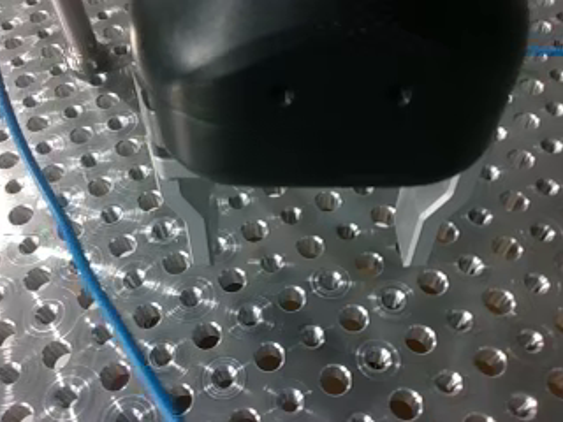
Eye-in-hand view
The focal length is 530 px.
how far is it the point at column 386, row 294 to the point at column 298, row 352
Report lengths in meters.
0.03 m.
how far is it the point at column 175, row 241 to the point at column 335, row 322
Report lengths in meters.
0.06 m.
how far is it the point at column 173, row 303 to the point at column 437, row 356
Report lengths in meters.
0.08 m.
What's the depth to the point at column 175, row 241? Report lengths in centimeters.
18 cm.
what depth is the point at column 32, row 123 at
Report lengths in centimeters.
22 cm.
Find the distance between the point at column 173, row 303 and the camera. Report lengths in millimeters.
168 mm.
